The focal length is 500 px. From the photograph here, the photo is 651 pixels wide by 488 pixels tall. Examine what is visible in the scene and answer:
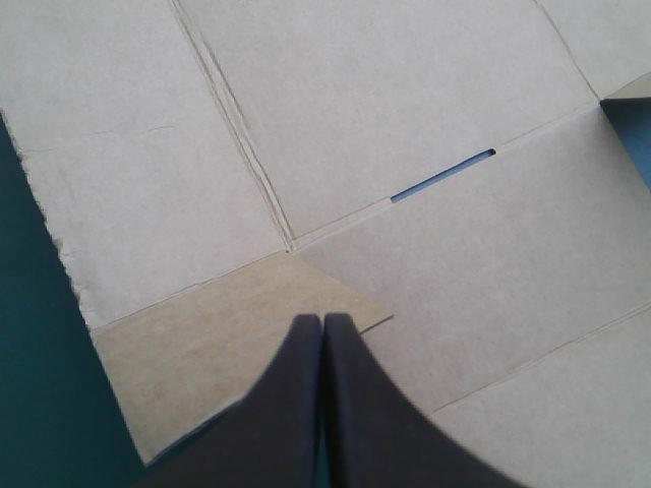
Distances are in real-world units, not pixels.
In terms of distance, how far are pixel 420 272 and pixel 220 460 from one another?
0.650 feet

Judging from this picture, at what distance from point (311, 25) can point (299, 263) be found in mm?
129

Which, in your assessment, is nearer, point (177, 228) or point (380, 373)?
point (380, 373)

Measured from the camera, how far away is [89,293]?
25.0 cm

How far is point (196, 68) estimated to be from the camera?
0.270 m

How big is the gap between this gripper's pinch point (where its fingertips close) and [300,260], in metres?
0.132

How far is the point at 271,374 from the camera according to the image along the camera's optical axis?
0.088 meters

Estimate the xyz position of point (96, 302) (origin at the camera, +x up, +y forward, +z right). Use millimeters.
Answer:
(-41, 249, -111)

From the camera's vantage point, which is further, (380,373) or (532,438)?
(532,438)

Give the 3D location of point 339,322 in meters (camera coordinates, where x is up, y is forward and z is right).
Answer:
(-0.023, 0.110, 0.004)

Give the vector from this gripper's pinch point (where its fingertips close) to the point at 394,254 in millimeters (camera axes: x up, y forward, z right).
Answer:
(14, 133, 35)

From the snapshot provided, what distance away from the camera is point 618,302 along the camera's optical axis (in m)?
0.246

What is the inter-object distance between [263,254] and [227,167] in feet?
0.163

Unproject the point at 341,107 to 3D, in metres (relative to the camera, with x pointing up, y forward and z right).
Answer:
(0.059, 0.265, 0.010)

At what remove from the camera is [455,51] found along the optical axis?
0.267m

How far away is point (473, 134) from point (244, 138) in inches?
4.67

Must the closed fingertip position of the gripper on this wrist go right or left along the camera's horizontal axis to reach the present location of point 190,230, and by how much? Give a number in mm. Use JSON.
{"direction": "left", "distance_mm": 68}

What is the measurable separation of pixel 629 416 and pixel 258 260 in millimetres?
190

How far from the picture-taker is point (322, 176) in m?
0.260

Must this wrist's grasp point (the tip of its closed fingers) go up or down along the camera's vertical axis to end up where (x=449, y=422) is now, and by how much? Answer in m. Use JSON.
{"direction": "down", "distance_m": 0.065}

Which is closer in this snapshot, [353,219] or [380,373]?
[380,373]

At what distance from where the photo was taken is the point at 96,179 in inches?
10.26

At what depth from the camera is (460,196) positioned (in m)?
0.256

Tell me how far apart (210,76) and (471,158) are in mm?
144

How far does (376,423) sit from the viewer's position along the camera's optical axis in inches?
2.88
